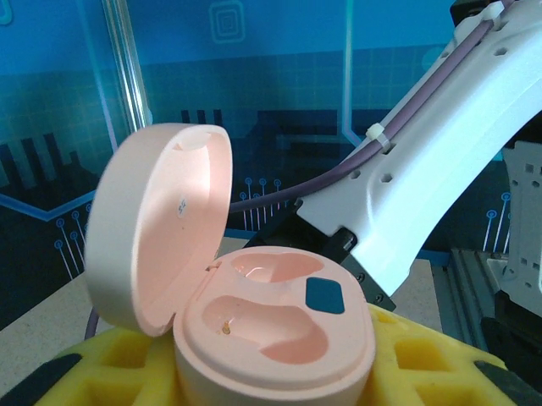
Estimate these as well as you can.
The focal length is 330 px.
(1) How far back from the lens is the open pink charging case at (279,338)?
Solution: The depth is 0.062 m.
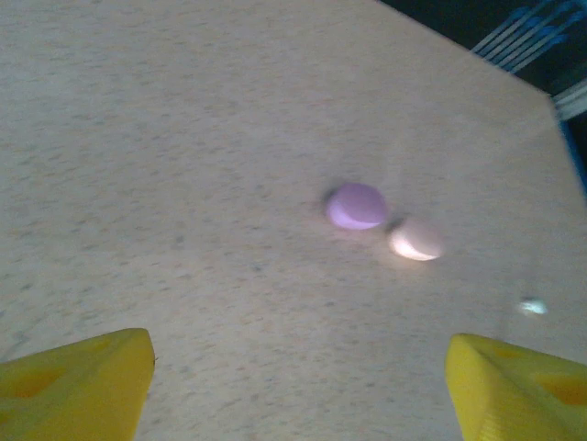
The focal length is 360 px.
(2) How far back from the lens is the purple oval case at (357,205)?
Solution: The depth is 0.327 m.
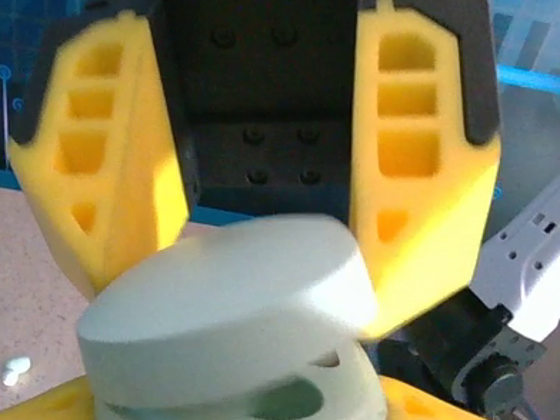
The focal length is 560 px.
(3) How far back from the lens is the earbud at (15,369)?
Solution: The depth is 0.430 m.
